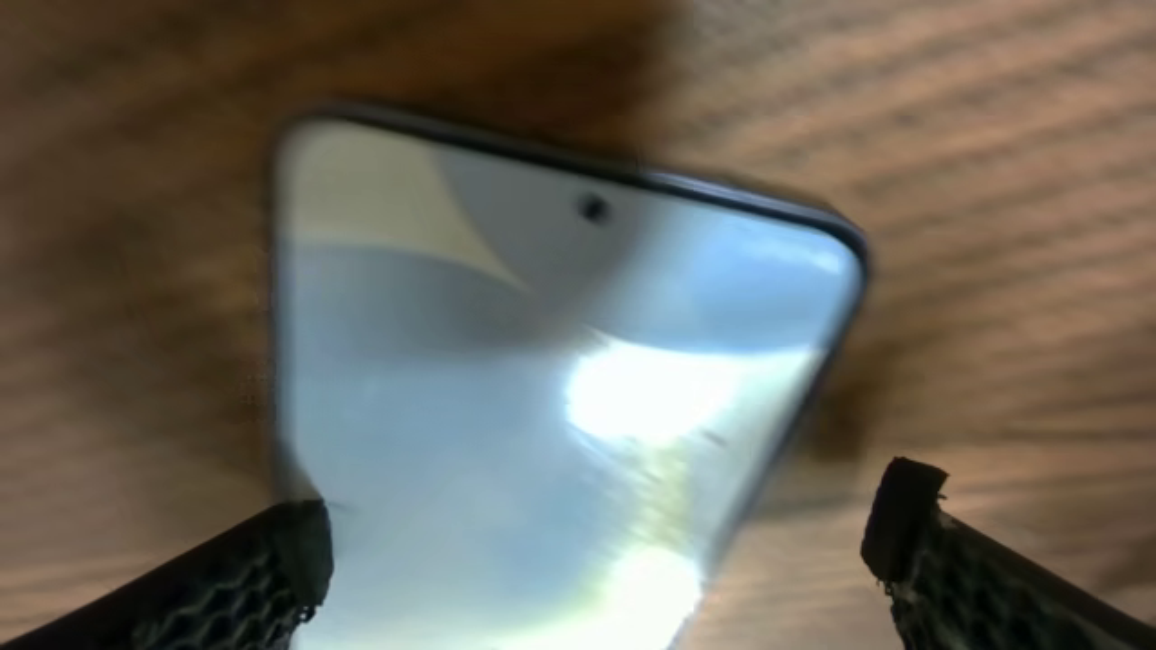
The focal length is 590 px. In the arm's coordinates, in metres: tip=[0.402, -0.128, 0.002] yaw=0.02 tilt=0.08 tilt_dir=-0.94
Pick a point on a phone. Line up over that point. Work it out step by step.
Phone: at (564, 315)
Going straight down, the gripper lands at: (571, 488)
Error right in the image: about 0.000 m
Error up in the image: about 0.036 m
Image right, in the arm's axes = (cos(yaw), sin(yaw)) = (cos(0.02), sin(0.02)) = (1.000, 0.020)
Image up, in the arm's axes = (-sin(yaw), cos(yaw)) = (-0.020, 1.000)
Move = error right * image right + error up * image up = 0.000 * (1.000, 0.020) + 0.036 * (-0.020, 1.000) = (-0.001, 0.036) m
Target = tip + move = (0.402, -0.128) + (-0.001, 0.036) = (0.401, -0.092) m
Distance to move = sqrt((-0.001)^2 + 0.036^2) = 0.036 m
Already lined up (within 0.02 m)? 0.036 >= 0.02, so no
